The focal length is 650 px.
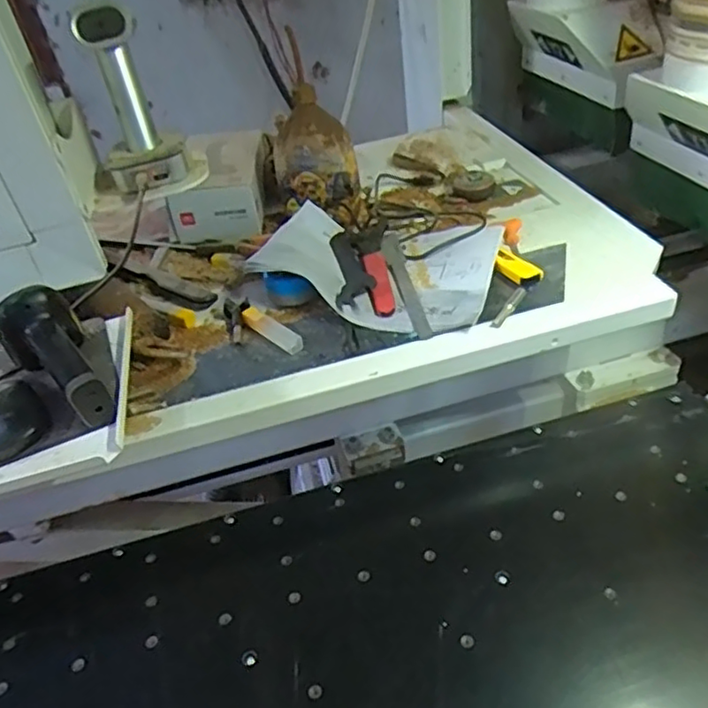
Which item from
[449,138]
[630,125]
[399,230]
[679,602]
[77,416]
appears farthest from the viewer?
[449,138]

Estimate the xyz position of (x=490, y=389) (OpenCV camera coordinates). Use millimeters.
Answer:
(242, 63, 1149)

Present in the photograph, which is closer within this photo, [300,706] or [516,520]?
[300,706]

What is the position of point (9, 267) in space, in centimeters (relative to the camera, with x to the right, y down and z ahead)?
(-35.3, -8.8, 66.4)

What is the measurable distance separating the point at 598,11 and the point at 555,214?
0.38 m

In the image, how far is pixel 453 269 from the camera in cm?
81.0

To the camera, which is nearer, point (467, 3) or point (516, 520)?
point (516, 520)

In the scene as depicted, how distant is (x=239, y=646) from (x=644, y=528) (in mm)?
417

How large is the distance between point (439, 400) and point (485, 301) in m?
0.41

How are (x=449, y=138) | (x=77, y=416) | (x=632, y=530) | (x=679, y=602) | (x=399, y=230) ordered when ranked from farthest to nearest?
(x=449, y=138) → (x=399, y=230) → (x=632, y=530) → (x=679, y=602) → (x=77, y=416)

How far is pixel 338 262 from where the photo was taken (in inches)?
33.42

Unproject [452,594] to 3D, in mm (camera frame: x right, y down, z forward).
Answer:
(96, 233, 619)

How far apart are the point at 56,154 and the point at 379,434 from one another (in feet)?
2.22

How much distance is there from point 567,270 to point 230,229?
1.550 feet

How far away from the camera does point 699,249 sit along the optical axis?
3.623 feet

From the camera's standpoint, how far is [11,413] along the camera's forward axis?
1.686 feet

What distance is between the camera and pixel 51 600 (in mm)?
679

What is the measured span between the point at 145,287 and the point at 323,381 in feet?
1.10

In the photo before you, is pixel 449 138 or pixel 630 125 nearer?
pixel 630 125

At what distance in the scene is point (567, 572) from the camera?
0.62 meters

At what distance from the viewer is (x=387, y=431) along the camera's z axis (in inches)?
42.97

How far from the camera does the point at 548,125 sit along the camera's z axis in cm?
156.9

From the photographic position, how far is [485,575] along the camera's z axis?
24.85 inches
